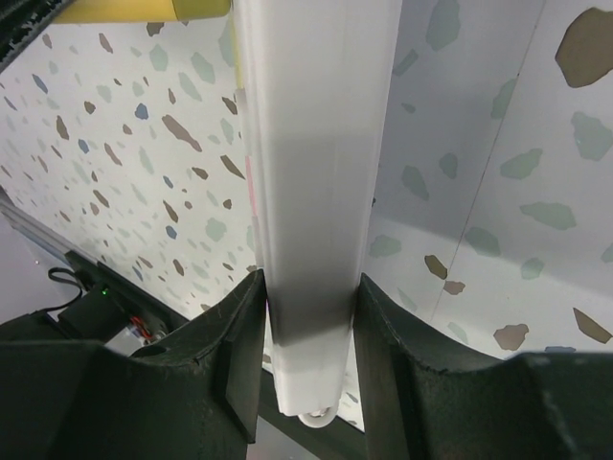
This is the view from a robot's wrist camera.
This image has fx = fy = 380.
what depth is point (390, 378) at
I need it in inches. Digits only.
3.6
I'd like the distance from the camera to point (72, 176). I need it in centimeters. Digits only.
35.4
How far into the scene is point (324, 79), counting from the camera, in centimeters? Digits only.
8.4
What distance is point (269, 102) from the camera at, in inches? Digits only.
3.4
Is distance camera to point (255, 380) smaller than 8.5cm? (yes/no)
no
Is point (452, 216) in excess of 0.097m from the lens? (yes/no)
yes
